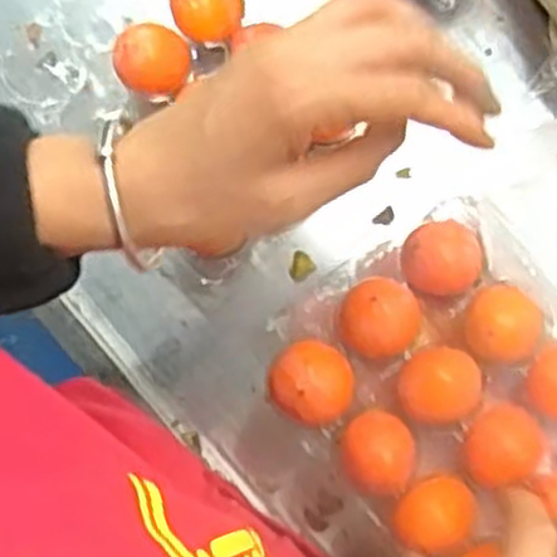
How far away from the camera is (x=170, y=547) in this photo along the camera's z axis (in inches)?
10.90

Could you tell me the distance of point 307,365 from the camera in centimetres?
45.0

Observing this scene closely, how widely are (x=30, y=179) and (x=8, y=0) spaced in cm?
29.5

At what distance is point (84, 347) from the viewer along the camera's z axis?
0.54 meters

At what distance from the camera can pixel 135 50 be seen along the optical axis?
0.54 metres

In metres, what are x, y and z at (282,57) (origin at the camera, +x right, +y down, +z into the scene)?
(0.002, -0.082, 0.344)

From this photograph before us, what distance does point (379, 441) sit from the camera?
441 mm

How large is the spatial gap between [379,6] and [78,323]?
10.79 inches

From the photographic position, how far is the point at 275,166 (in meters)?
0.35

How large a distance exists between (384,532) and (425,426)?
98mm

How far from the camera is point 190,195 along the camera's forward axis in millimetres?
350

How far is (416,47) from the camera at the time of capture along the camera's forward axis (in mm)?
352

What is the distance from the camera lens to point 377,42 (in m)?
0.35

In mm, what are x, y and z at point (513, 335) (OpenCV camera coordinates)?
(117, 28, 447)

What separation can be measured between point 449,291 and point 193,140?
0.590ft

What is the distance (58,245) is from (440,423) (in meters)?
0.21

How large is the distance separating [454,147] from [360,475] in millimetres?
222

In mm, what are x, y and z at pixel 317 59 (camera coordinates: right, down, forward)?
(15, -82, 345)
